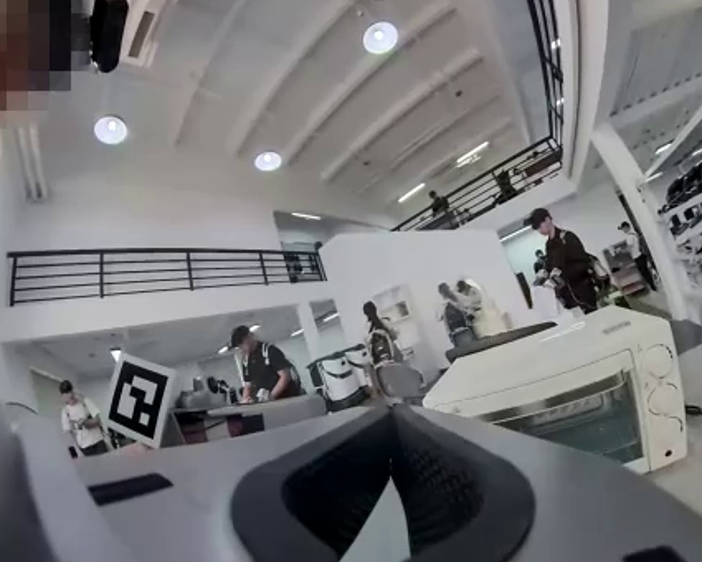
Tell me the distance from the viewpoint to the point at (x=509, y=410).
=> Estimated at 290mm.
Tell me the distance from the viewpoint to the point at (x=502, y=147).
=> Estimated at 6452mm.
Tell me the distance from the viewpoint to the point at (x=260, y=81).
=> Estimated at 4125mm.
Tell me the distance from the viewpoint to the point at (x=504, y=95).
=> Estimated at 4686mm.
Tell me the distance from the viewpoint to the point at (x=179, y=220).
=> Estimated at 4458mm.
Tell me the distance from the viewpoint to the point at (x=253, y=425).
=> Estimated at 178mm.
